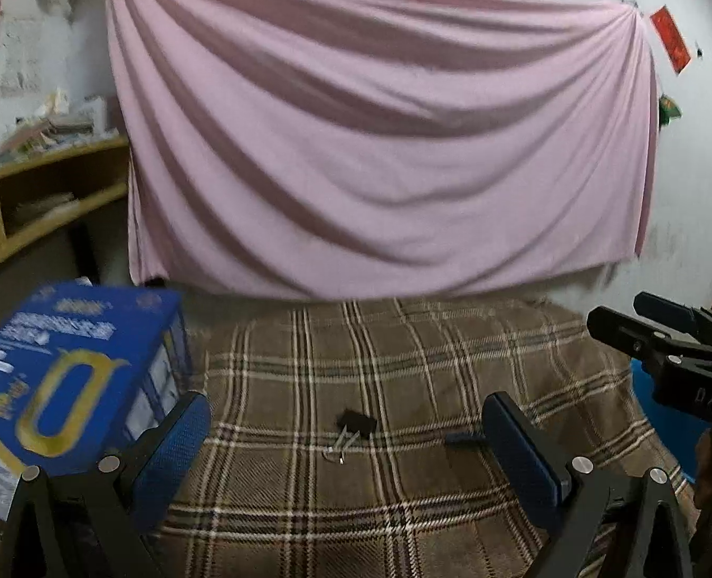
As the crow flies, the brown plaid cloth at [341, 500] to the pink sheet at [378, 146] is 798 millimeters.
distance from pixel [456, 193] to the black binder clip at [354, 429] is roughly 786 millimeters
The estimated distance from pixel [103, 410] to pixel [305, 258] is 734 millimeters.
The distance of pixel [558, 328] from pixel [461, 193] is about 660 millimeters.
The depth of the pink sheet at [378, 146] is 780 millimeters.
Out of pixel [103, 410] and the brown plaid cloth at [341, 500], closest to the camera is pixel [103, 410].
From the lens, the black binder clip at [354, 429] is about 200 millimeters away.
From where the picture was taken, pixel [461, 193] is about 842 millimeters away.
